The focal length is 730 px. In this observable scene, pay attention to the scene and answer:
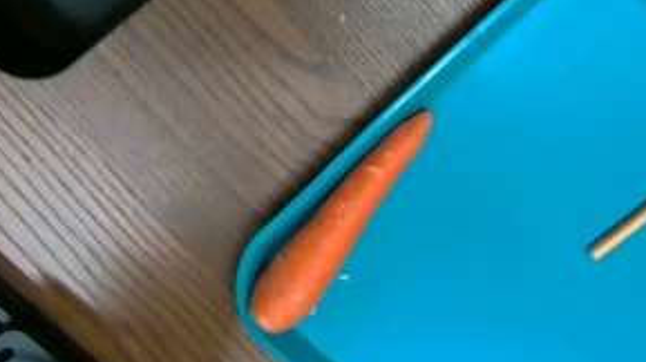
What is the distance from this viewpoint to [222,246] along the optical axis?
388 mm

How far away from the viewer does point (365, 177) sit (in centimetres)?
35.7

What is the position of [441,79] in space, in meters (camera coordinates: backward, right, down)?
(-0.354, 0.059, -0.050)

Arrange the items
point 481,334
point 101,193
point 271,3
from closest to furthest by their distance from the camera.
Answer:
point 271,3 < point 101,193 < point 481,334

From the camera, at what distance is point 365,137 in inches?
14.02

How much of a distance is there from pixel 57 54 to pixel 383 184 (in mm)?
169

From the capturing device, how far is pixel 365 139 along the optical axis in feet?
1.17

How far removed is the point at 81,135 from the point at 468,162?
195 millimetres

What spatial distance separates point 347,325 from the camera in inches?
15.95

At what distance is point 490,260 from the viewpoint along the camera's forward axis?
15.52 inches

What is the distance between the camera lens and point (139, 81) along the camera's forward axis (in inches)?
13.97

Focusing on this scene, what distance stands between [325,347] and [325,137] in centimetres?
12.1

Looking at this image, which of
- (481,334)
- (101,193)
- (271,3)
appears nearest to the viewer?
(271,3)

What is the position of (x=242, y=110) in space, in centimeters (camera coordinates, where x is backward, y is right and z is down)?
(-36.2, -4.0, -3.5)

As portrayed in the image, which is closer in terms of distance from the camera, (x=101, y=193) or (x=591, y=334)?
(x=101, y=193)

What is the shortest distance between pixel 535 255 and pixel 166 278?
7.77 inches

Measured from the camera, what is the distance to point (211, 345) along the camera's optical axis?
16.06 inches

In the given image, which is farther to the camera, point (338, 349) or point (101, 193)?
point (338, 349)

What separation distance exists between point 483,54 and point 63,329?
26.4 centimetres

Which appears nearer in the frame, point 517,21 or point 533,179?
point 517,21

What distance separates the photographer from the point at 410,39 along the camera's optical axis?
35.2 cm

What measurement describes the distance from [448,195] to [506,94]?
60 mm

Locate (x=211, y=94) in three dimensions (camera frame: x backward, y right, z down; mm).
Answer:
(-358, -55, -43)
